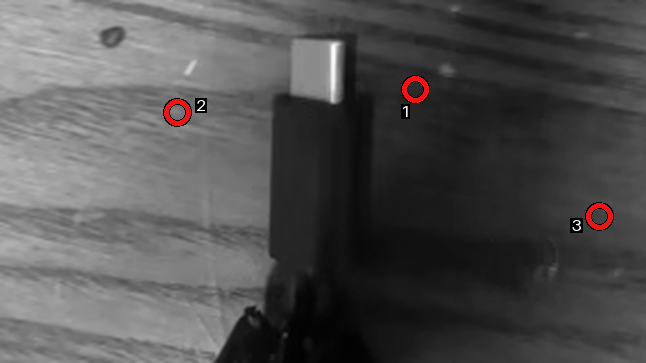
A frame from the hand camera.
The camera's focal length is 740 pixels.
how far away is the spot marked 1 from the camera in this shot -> Its depth is about 8.7cm.
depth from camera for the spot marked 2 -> It's roughly 9.6cm from the lens.
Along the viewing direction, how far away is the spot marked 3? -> Roughly 8.6cm from the viewpoint.
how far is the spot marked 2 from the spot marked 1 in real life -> About 3.1cm, straight-line.
